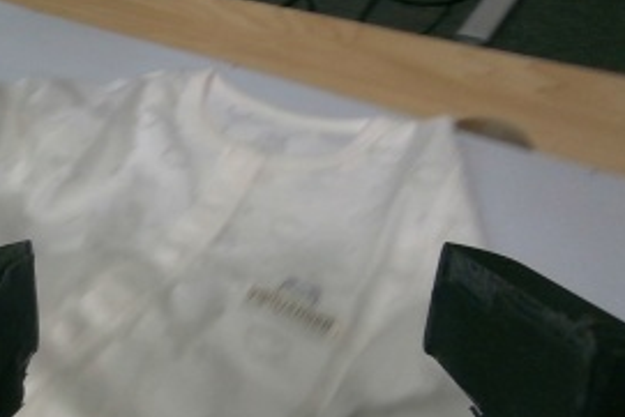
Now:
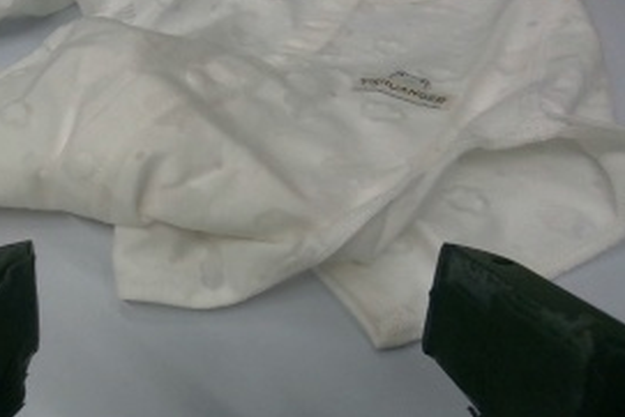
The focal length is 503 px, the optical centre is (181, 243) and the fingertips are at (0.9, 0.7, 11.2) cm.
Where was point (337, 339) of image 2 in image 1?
out of view
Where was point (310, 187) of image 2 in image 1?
out of view
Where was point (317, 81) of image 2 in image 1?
[205, 295]
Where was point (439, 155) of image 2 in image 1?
out of view
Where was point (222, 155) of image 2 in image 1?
out of view
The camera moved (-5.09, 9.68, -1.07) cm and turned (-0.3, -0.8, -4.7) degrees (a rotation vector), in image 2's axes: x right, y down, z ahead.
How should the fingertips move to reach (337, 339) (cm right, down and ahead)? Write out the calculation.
Match in image 1: out of view, so can't triangulate
Estimated depth ≈ 16.9 cm
Right of the camera = (x - centre x) * depth / focal length = (337 - 181) * 16.9 / 503 = 5.2 cm
Down from the camera = (y - centre y) * depth / focal length = (339 - 243) * 16.9 / 503 = 3.2 cm
Offset = (right, down, depth) - fingertips = (5.2, 3.2, 16.9) - (0.9, 0.7, 11.2) = (4.3, 2.5, 5.7) cm
Would closing now pinch that exact spot? no
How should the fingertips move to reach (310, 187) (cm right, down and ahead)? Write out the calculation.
Match in image 1: out of view, so can't triangulate
Estimated depth ≈ 18.5 cm
Right of the camera = (x - centre x) * depth / focal length = (310 - 181) * 18.5 / 503 = 4.7 cm
Down from the camera = (y - centre y) * depth / focal length = (187 - 243) * 18.5 / 503 = -2.1 cm
Offset = (right, down, depth) - fingertips = (4.7, -2.1, 18.5) - (0.9, 0.7, 11.2) = (3.8, -2.8, 7.3) cm
Would closing now pinch that exact spot? no
